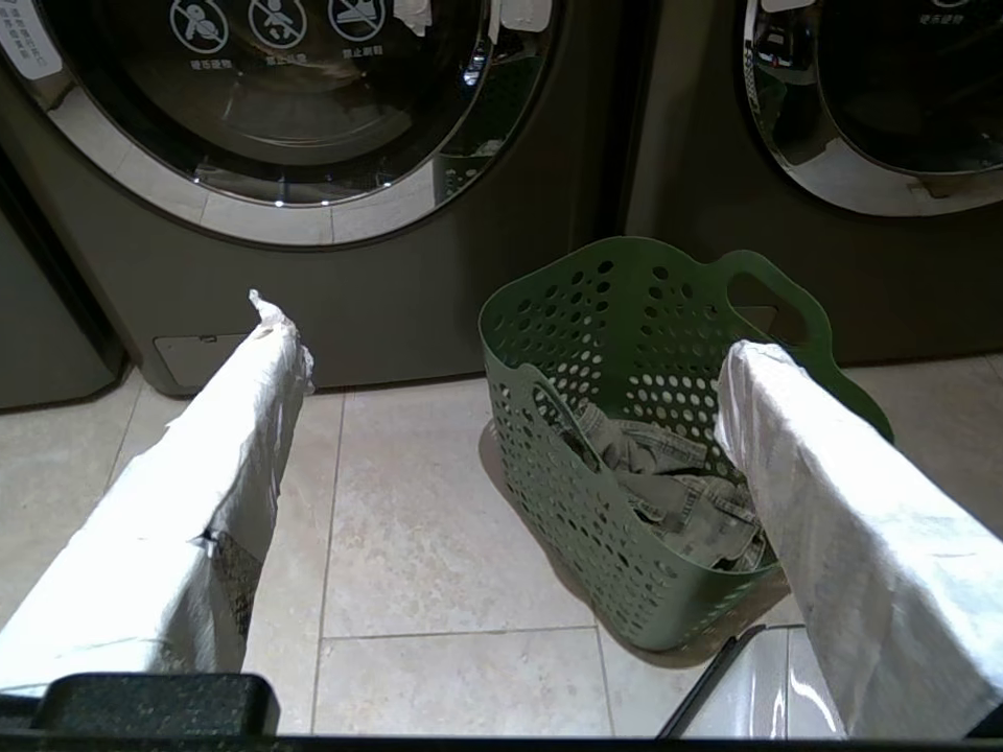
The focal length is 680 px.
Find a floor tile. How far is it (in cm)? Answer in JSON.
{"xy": [512, 682], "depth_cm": 76.6}
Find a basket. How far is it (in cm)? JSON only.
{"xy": [609, 330], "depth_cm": 87.7}
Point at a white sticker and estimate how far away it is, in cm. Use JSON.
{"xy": [29, 32], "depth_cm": 61.7}
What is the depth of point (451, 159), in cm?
76.2
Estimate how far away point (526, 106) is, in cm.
72.2
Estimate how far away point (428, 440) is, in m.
0.986
